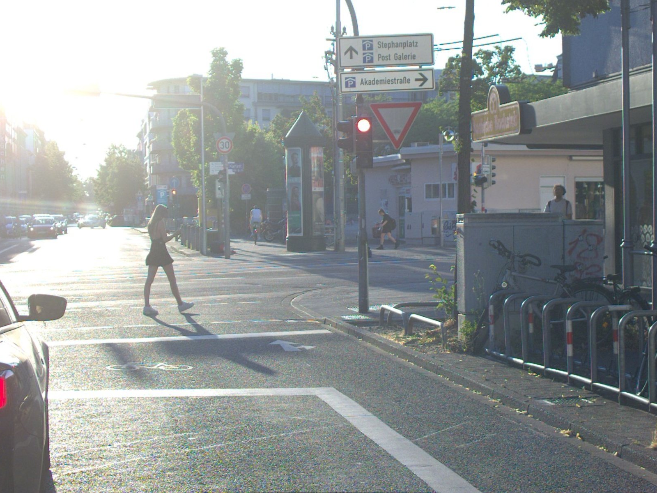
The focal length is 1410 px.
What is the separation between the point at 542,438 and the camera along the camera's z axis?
10.1m

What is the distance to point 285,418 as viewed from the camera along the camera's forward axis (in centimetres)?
1100

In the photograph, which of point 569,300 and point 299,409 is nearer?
point 299,409

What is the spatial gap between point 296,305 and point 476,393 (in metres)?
12.2

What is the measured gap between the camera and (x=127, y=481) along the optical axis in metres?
8.29

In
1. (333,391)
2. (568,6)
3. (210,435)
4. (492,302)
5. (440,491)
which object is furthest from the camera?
(568,6)

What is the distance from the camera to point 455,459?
917 centimetres

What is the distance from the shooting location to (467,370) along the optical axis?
13754 millimetres

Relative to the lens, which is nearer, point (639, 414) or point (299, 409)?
point (639, 414)

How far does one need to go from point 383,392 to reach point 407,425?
1.95 meters

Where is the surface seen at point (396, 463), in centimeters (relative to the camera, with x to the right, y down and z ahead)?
(43, 136, 893)

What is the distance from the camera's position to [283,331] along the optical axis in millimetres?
19364

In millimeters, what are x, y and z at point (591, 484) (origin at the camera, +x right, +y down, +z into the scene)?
(1559, 1403, 8365)

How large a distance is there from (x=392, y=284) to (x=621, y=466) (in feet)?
70.9

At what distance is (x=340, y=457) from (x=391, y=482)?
974mm

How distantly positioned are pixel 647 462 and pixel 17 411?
5.00 meters

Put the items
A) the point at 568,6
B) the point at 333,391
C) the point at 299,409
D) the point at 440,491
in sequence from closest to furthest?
the point at 440,491 < the point at 299,409 < the point at 333,391 < the point at 568,6

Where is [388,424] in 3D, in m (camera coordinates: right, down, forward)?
(0.45, 1.34, 10.67)

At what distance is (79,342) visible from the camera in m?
17.5

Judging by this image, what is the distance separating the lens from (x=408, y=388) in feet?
42.7

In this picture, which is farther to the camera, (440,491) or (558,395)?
(558,395)

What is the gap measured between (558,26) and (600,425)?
29.2 feet

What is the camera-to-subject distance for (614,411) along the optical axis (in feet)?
35.6
